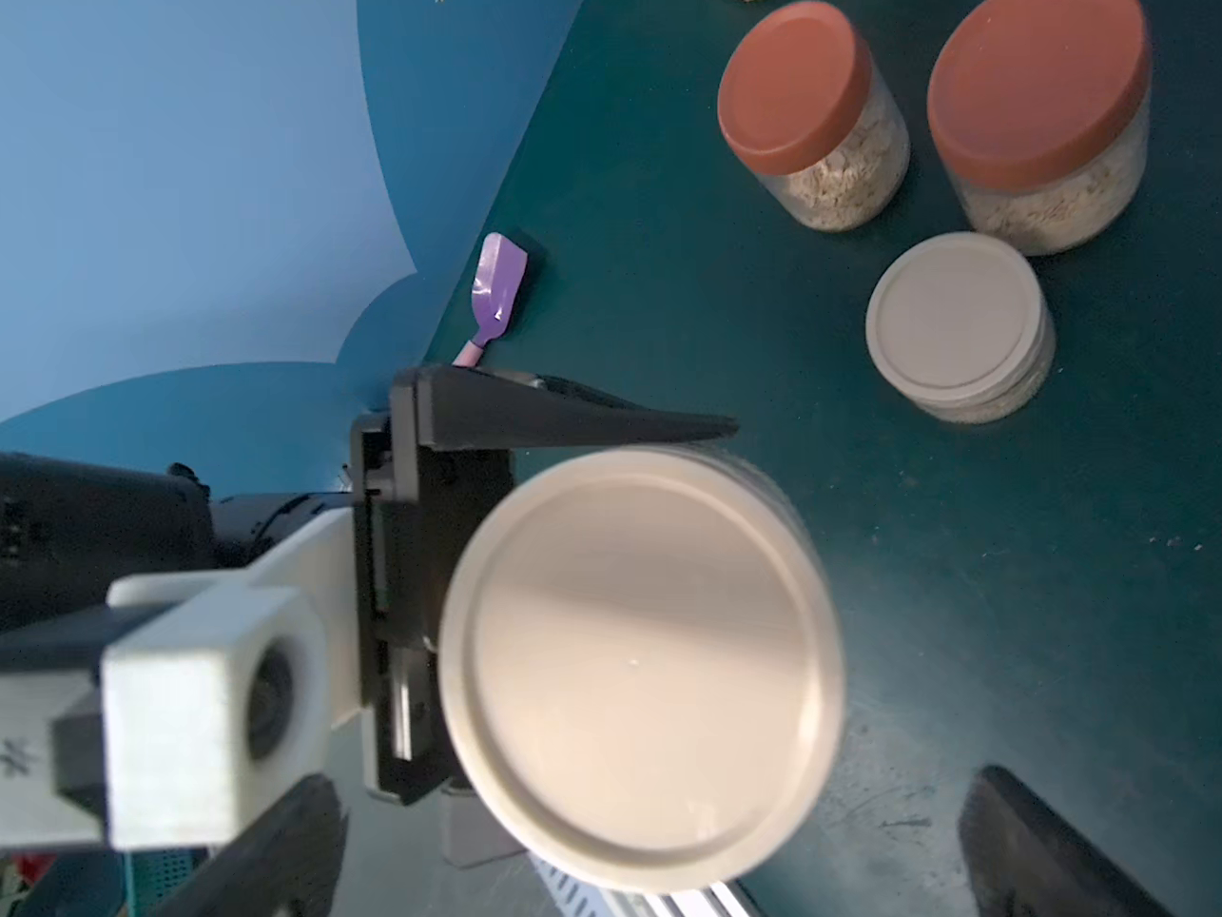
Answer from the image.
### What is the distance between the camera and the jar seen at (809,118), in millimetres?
330 millimetres

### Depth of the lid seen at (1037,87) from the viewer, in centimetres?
27 centimetres

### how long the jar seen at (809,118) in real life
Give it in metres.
0.12 metres

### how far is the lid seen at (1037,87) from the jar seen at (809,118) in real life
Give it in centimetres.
10 centimetres

